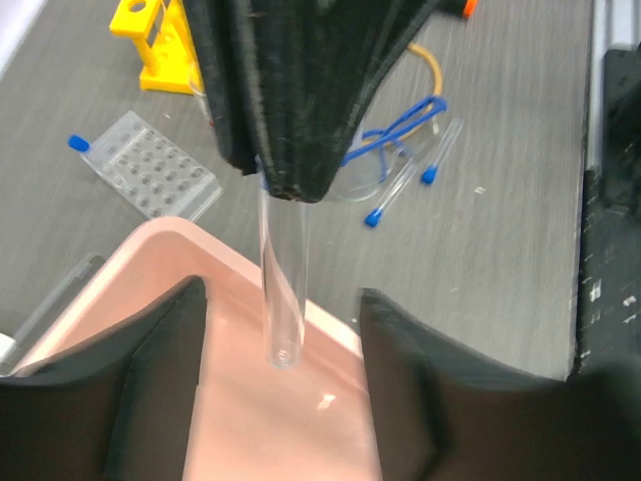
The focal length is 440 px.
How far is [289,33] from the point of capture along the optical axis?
69 mm

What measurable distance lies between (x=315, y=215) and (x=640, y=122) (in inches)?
13.02

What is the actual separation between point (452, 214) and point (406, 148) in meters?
0.087

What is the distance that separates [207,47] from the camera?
8.0 cm

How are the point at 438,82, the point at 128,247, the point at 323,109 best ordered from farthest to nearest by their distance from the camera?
the point at 438,82 → the point at 128,247 → the point at 323,109

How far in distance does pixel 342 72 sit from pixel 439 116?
0.447 meters

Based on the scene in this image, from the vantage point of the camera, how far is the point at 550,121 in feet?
1.606

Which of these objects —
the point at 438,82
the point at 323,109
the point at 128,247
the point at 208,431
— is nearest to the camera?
the point at 323,109

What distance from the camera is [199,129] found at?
1.643 ft

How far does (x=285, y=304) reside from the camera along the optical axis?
0.128 meters

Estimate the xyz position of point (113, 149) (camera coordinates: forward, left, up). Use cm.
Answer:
(45.8, 22.3, 9.8)

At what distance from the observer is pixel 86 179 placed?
0.482 metres

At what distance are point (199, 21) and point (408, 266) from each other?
0.380 metres

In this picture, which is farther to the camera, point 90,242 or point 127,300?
point 90,242

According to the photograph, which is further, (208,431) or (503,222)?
(503,222)

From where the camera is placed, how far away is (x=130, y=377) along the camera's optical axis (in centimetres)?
7.4

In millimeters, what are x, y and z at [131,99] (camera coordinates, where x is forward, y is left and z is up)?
(520, 230, 172)

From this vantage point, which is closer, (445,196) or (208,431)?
(208,431)

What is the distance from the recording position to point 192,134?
499 mm

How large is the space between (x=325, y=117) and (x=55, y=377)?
63 mm

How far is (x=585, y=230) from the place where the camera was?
444 mm

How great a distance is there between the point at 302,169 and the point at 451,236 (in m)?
0.384

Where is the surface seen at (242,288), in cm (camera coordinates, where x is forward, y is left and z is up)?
(32.4, 5.9, -3.6)
